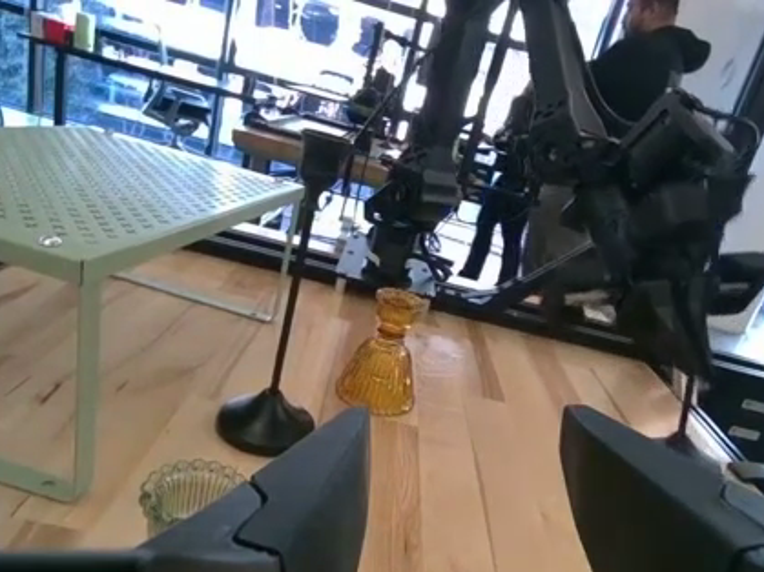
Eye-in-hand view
**Question:** Left or right: where is the tall black holder at (259, 425) relative to the jaws? Answer in JSON.
**Answer:** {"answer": "left"}

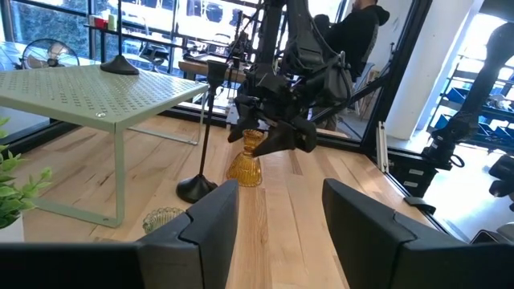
**Question:** Left or right: where is the tall black holder at (195, 187) relative to the jaws? Answer in JSON.
**Answer:** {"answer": "left"}

